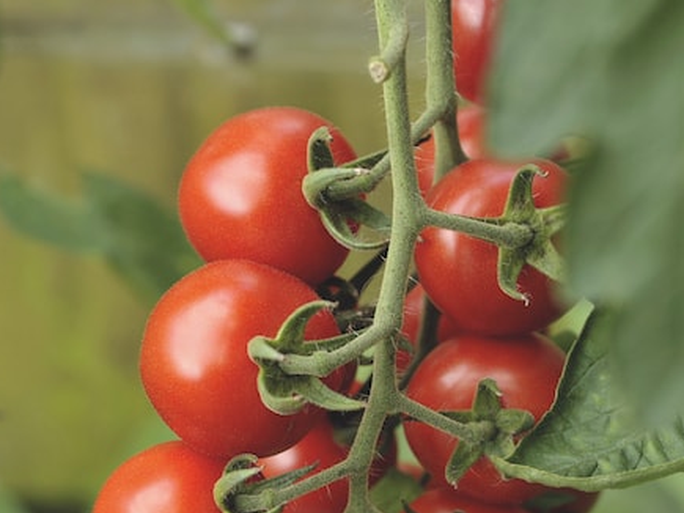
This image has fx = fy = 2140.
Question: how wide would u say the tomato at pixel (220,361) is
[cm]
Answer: 3.6 cm

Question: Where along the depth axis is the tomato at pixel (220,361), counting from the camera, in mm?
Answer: 389 mm

